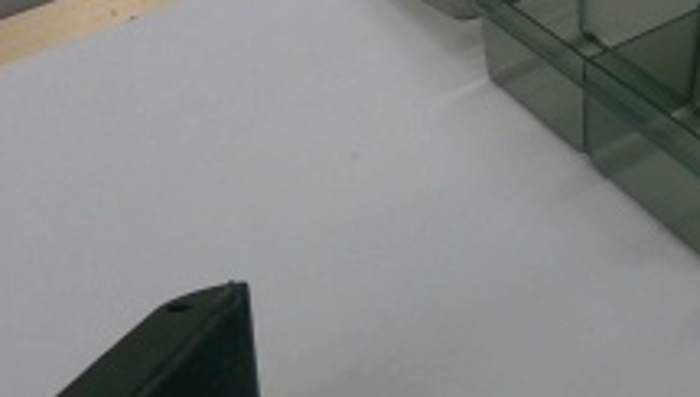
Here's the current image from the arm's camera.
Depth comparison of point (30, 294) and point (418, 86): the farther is point (418, 86).
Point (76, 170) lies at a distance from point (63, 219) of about 2.7 cm.
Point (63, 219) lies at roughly 27.1 cm from the camera.
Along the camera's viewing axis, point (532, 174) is 23.8 cm out.
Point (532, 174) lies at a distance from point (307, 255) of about 8.0 cm.
